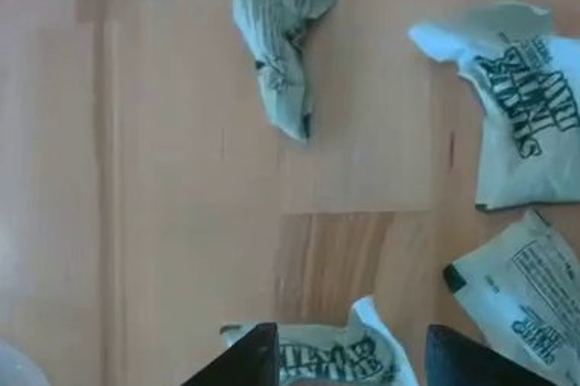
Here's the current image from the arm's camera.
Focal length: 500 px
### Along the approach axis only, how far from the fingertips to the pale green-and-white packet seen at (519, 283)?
13 mm

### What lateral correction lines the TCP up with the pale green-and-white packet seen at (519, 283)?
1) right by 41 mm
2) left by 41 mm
1

